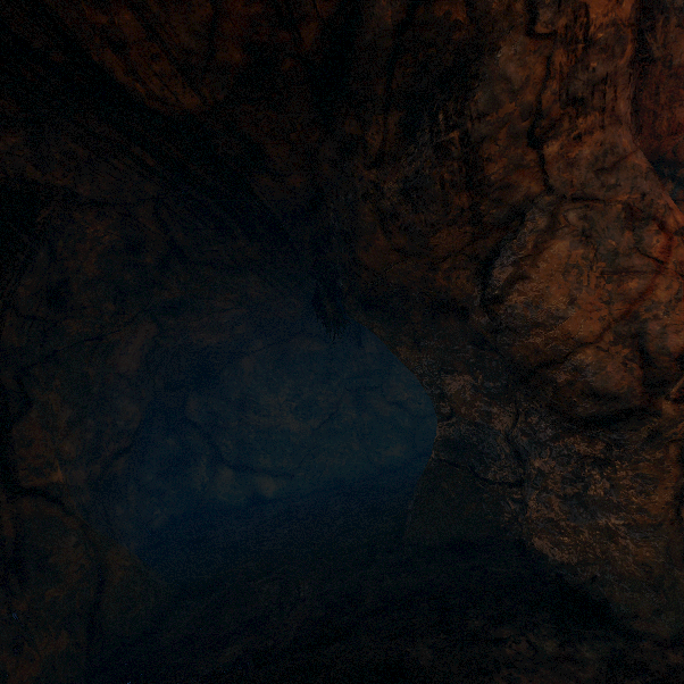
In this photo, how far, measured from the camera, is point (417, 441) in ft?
35.0

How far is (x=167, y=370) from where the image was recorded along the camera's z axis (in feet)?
25.8

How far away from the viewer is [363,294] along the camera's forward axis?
5.13 meters

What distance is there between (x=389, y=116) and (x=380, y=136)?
0.21m

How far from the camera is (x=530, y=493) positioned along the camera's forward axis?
3.70 metres

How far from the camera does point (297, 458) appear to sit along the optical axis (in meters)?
10.1

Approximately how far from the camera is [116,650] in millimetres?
3619

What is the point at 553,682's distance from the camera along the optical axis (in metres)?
2.18

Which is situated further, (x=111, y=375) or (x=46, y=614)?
(x=111, y=375)

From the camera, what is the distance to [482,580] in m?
3.30

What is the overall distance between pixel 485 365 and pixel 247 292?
503 cm

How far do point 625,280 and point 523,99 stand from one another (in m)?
1.61

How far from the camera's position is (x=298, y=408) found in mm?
10595

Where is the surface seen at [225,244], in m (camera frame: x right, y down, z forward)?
(-1.90, -1.58, 5.92)

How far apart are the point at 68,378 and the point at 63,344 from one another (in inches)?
19.7

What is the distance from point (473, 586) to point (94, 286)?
5789 millimetres

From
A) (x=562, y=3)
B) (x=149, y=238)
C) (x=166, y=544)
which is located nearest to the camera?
(x=562, y=3)

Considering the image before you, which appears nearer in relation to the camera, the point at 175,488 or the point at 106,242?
the point at 106,242

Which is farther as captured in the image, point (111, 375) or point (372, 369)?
point (372, 369)

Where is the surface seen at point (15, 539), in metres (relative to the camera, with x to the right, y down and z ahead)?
(-3.21, 1.94, 3.50)

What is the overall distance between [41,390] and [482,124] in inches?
218

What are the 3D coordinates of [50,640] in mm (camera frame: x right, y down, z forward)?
(-2707, 2769, 3295)

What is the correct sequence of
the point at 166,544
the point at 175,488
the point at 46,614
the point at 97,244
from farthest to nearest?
the point at 175,488
the point at 166,544
the point at 97,244
the point at 46,614
